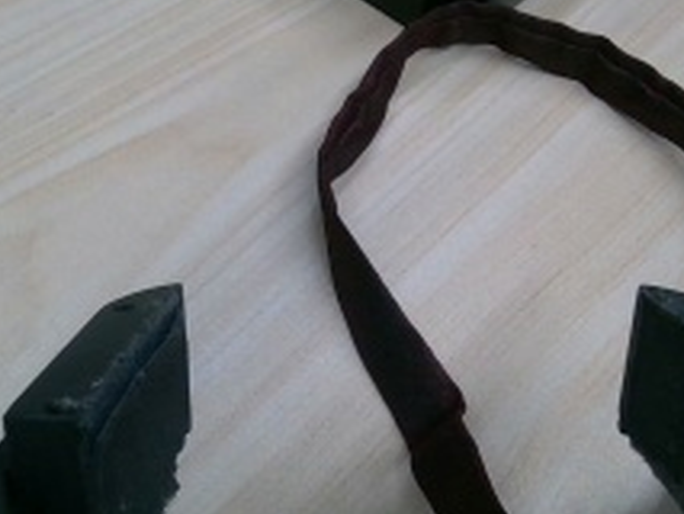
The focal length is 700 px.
The spot at pixel [396, 14] is at a depth of twenty centimetres.
Along the camera's viewing axis, the spot at pixel [412, 444] is fourteen centimetres out.
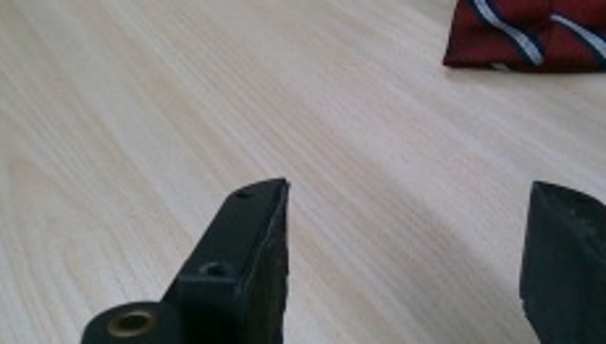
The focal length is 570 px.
The spot at pixel [234, 295] is at a depth of seven centimetres.
Along the camera's viewing axis, the spot at pixel [9, 321] is twenty centimetres out.
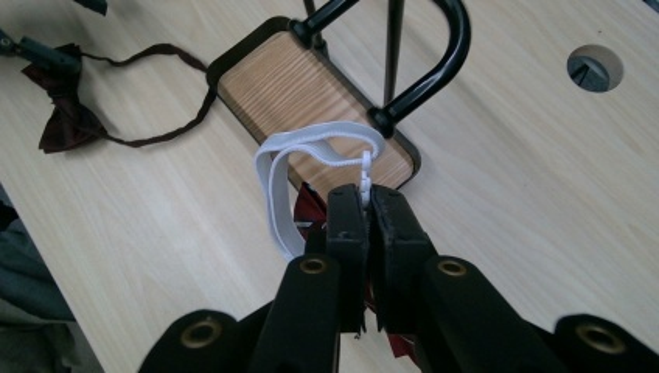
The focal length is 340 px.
The spot at pixel [100, 156] is at a depth of thirty-three centimetres.
Along the camera's viewing axis, the spot at pixel [204, 272] is thirty centimetres out.
